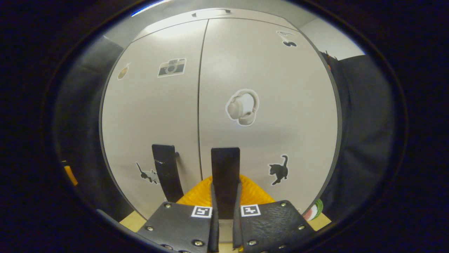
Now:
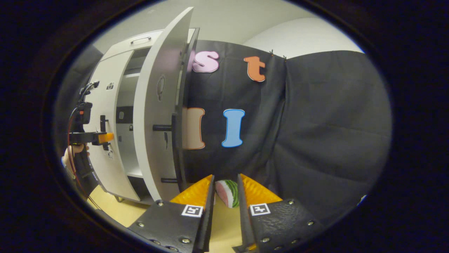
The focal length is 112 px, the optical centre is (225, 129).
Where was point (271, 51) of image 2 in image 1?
[326, 52]
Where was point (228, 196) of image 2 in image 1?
[313, 212]
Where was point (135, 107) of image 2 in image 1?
moved
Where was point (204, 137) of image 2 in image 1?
hidden
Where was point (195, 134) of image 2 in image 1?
hidden
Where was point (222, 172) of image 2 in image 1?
hidden
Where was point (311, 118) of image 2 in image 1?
[372, 123]
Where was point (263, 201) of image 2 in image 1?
on the gripper
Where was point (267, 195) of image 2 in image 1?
on the gripper
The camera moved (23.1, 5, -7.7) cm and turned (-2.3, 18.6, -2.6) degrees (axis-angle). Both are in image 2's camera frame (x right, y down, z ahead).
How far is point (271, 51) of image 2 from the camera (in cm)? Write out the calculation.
Same point in image 1: (326, 52)
Lens distortion: too large to triangulate
Depth: about 55.0 cm
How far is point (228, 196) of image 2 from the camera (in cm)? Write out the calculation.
Same point in image 1: (313, 212)
Lens distortion: too large to triangulate
Depth: about 39.3 cm
